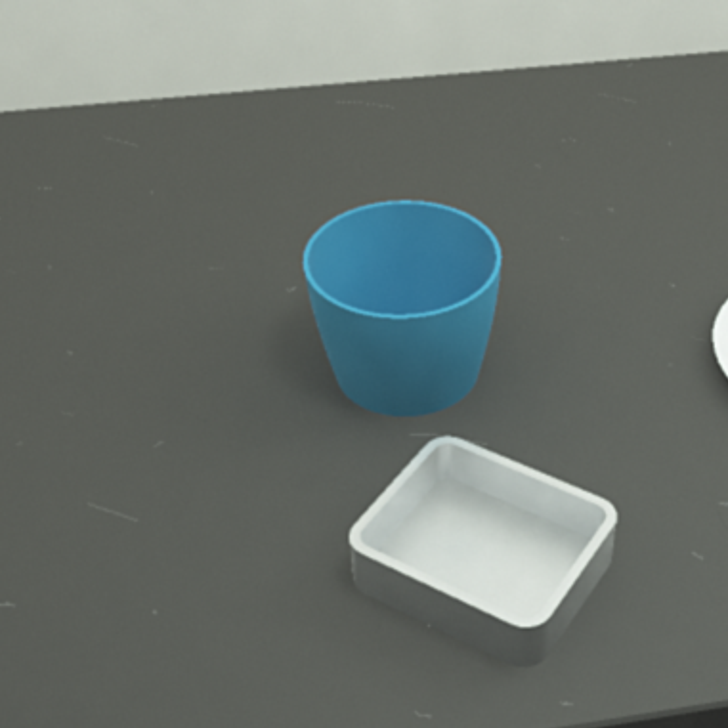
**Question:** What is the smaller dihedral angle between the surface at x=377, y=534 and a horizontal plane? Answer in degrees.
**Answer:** 88

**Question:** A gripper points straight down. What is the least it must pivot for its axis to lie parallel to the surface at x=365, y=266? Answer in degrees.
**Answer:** 8

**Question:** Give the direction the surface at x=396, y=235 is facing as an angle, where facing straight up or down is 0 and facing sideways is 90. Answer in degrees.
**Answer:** 84

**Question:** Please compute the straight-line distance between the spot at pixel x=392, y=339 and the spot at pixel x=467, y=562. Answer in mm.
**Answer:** 120

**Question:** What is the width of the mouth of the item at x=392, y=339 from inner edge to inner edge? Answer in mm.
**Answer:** 98

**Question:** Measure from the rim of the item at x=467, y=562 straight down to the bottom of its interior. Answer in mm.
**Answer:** 25

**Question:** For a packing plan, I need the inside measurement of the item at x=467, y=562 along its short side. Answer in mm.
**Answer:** 78

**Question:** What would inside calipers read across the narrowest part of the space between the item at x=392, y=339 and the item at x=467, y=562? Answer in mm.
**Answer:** 43

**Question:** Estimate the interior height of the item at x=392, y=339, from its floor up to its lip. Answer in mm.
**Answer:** 72

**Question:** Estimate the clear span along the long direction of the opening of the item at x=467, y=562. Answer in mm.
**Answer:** 95

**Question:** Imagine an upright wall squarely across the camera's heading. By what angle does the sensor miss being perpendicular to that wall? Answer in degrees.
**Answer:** 50

